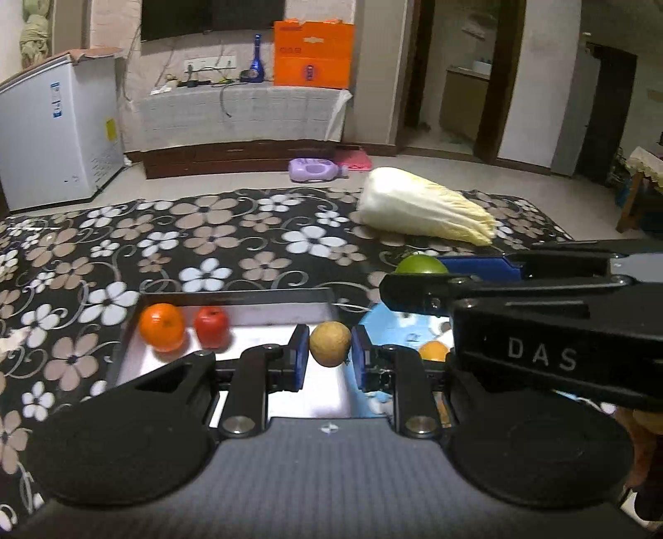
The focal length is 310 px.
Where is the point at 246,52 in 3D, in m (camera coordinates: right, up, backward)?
(-0.538, 1.326, -1.593)

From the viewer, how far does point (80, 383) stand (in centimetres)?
19.5

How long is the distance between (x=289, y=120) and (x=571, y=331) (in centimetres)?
172.0

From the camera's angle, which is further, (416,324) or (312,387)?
(416,324)

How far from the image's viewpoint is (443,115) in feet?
10.29

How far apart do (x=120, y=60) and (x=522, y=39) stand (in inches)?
119.45

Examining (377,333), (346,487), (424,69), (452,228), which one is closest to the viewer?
(346,487)

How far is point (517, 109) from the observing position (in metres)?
2.10

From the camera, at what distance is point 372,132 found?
6.805 ft

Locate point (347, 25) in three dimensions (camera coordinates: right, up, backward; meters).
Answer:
(0.082, 1.183, -1.233)

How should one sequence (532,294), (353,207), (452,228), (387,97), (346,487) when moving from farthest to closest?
(387,97), (353,207), (452,228), (532,294), (346,487)

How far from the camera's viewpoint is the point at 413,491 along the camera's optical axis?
1.63 inches

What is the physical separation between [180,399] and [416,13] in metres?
2.34

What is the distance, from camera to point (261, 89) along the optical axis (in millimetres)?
1419

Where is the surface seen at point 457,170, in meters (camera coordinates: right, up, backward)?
(0.962, 0.685, -2.154)

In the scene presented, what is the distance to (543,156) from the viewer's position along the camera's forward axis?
2438 mm

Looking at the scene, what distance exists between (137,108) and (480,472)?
1.90 m

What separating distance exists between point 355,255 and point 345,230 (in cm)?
5.9

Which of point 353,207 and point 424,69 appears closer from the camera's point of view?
point 353,207

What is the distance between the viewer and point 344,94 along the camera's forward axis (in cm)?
149.2

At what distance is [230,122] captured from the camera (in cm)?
150.2

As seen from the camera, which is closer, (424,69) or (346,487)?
(346,487)

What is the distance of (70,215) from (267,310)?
18.07 inches
